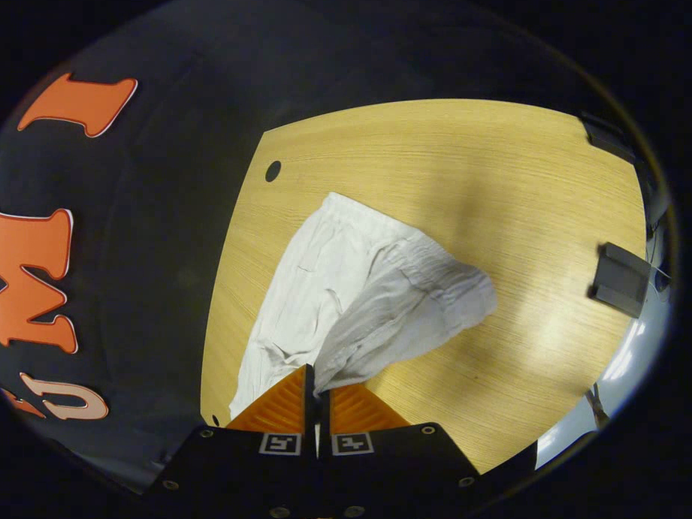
Point (281, 327) vs the table at pixel (506, 176), which is nearer the lens? Answer: the table at pixel (506, 176)
Could you figure out which of the elastic waistband at pixel (431, 262) and point (340, 221) is farther away? Answer: point (340, 221)
From where this photo was taken, how far away is point (252, 392)? (in millimetres) Answer: around 405 millimetres
How far does the camera sit from point (245, 322)? (in millimetres) Answer: around 470 millimetres
